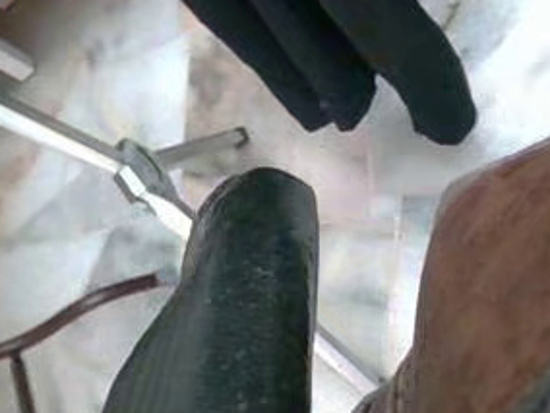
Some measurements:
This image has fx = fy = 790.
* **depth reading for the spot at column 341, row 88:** 28.9 inches
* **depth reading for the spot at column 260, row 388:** 2.5 inches
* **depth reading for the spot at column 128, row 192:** 29.4 inches
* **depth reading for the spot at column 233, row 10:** 26.5 inches
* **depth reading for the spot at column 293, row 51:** 27.4 inches
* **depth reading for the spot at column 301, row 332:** 2.8 inches
